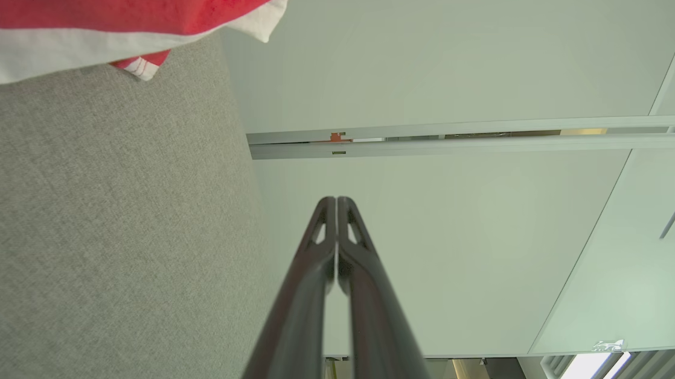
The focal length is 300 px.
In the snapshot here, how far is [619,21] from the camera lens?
0.599m

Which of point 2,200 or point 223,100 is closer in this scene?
point 2,200

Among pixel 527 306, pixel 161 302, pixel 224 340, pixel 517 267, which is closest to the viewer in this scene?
pixel 161 302

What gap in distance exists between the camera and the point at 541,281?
3.485 ft

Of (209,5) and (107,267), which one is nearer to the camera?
(209,5)

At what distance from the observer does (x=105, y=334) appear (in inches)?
6.41

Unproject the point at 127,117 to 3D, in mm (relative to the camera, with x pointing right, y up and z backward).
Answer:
(-136, 47, -184)

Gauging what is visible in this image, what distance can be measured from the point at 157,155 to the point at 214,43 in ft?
0.576

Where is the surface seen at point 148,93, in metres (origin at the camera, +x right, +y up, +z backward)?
(-0.136, 0.070, -0.205)

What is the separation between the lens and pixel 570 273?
1.042 m

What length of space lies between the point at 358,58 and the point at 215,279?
532 mm

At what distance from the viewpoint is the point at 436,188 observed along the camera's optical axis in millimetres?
825

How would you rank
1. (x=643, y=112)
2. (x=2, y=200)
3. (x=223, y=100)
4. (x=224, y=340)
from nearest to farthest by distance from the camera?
1. (x=2, y=200)
2. (x=224, y=340)
3. (x=223, y=100)
4. (x=643, y=112)

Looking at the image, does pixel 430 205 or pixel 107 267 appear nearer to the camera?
pixel 107 267

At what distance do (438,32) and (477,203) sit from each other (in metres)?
0.488

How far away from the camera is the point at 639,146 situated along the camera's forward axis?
77.2cm

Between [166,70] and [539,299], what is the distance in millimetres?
1366

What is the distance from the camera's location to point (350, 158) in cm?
76.4

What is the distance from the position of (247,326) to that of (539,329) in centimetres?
134.4

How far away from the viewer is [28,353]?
0.401ft

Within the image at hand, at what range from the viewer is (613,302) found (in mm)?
1132

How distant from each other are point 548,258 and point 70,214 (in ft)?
4.020

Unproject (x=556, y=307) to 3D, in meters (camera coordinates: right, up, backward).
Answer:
(0.850, -0.459, -1.142)
